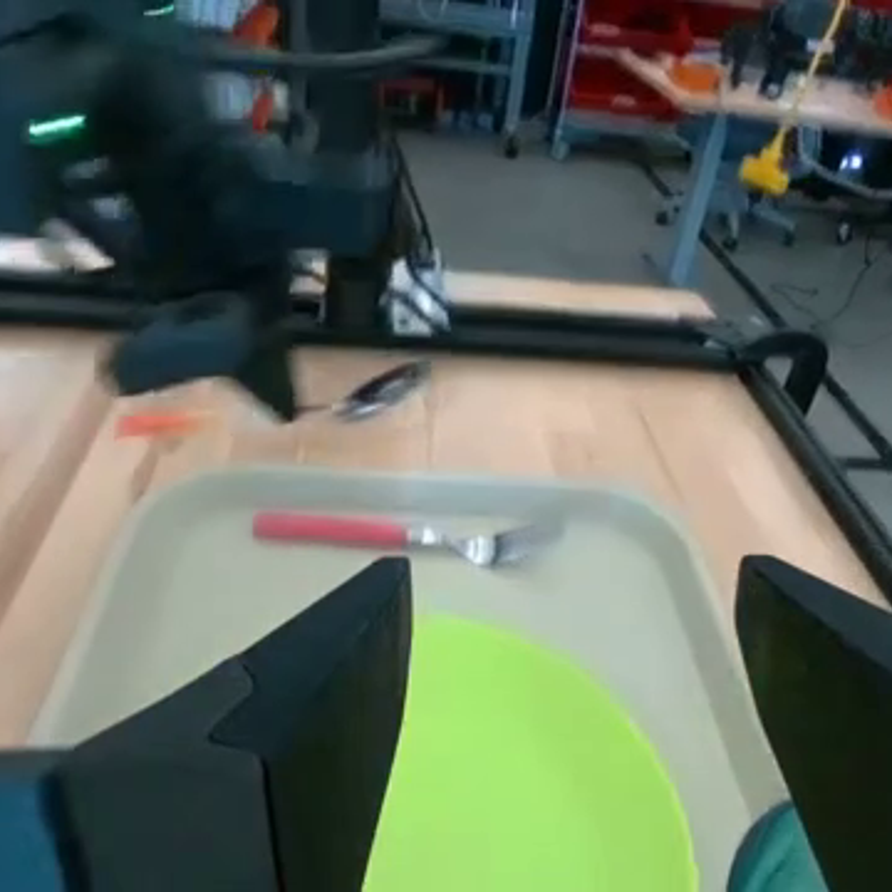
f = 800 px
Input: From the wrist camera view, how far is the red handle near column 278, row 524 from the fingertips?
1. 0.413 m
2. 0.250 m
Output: 1
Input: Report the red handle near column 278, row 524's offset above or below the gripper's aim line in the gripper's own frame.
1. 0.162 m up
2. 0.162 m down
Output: 2
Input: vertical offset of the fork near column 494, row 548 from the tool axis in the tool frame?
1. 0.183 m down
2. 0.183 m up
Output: 1
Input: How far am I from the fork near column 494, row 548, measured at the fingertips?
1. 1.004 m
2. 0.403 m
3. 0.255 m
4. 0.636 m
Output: 2
